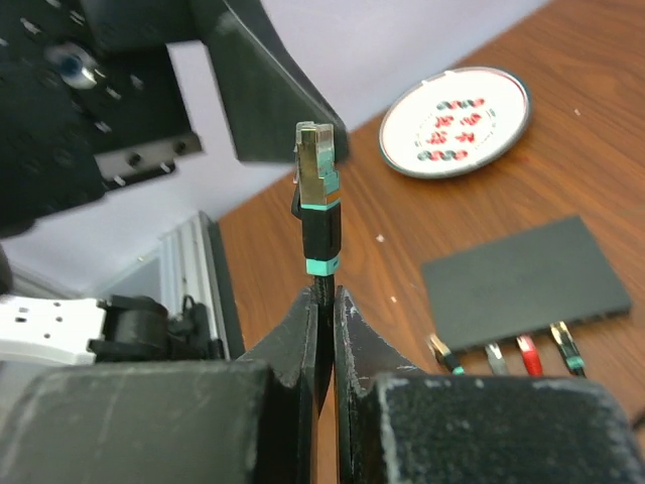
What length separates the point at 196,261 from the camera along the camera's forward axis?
63.5 cm

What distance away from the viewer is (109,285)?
716mm

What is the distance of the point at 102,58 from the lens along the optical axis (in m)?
0.148

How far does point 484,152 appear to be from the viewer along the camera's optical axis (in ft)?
1.574

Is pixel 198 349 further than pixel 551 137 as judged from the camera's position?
Yes

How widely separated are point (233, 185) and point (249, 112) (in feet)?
1.843

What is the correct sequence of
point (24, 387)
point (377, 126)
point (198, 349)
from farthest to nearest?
point (24, 387) → point (377, 126) → point (198, 349)

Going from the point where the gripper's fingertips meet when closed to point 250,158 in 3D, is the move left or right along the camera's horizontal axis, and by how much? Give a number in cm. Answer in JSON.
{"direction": "left", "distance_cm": 3.1}

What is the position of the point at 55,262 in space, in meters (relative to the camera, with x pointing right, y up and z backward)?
(-0.477, -0.025, -0.681)

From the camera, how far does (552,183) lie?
0.430 metres

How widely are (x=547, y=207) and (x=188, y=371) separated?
0.458 m

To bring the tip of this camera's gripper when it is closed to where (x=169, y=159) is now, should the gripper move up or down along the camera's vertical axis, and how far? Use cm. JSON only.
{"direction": "up", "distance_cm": 5.6}

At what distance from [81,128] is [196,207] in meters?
0.569

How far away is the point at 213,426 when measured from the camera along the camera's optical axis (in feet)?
0.103

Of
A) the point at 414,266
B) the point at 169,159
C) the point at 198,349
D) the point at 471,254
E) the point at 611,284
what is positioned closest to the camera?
the point at 169,159

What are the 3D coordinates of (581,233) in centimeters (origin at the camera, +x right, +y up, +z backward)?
(23.2, 1.4, -36.4)

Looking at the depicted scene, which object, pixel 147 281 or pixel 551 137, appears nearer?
pixel 551 137

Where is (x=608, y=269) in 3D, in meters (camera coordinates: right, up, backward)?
(0.238, -0.019, -0.336)

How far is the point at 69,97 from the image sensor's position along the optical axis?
141 millimetres

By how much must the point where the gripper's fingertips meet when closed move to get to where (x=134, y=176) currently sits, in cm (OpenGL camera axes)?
(-8.1, 4.8, -1.7)

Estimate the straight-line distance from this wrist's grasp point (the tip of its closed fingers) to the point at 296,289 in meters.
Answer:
0.370

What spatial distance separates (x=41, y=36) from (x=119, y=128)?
1.44 inches

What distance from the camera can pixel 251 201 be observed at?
66.2cm

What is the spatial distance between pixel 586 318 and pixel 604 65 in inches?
13.67

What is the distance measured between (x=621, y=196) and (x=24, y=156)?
1.543 ft

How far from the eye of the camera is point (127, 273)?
27.90 inches

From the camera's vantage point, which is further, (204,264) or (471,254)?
(204,264)
